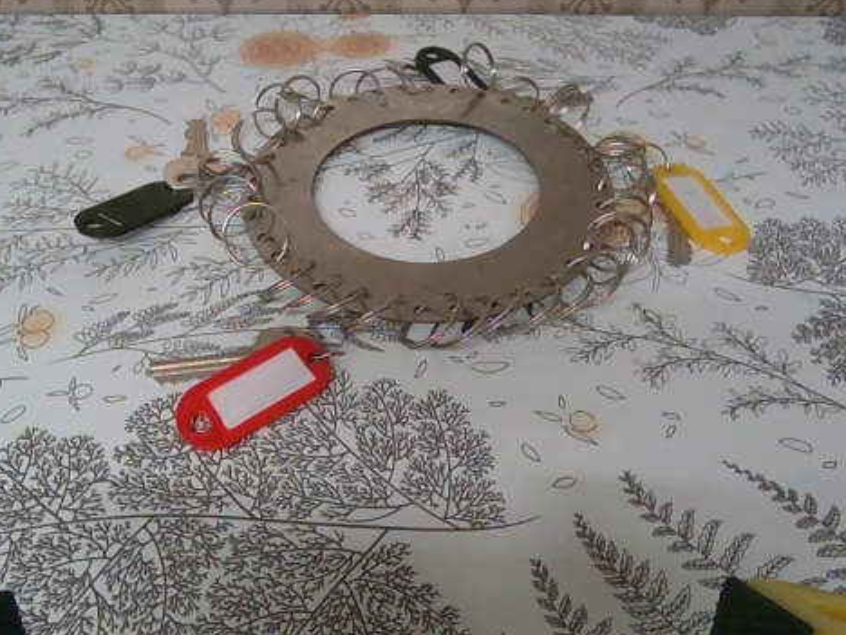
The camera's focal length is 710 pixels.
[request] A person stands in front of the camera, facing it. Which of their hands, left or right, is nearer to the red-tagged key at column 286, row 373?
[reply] right
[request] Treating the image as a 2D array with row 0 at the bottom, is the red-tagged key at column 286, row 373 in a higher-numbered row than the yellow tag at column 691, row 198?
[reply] no
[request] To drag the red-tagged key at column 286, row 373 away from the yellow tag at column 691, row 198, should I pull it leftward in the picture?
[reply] yes
